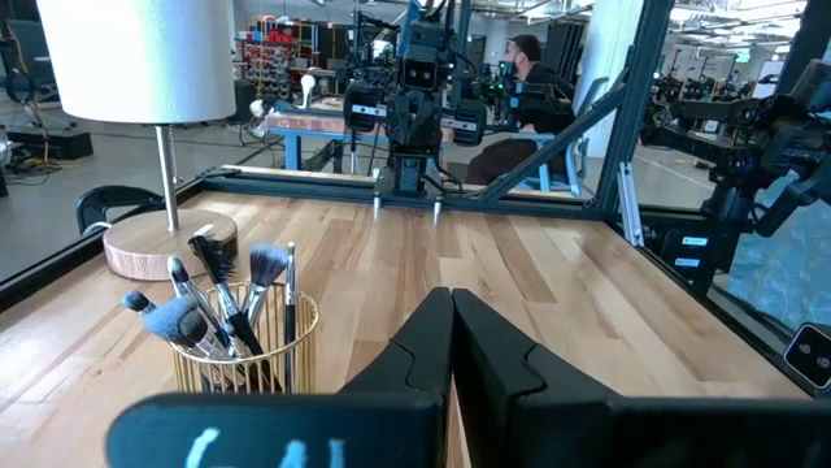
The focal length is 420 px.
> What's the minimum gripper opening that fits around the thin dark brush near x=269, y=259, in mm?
approximately 21 mm
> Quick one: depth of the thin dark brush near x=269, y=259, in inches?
approximately 10 in
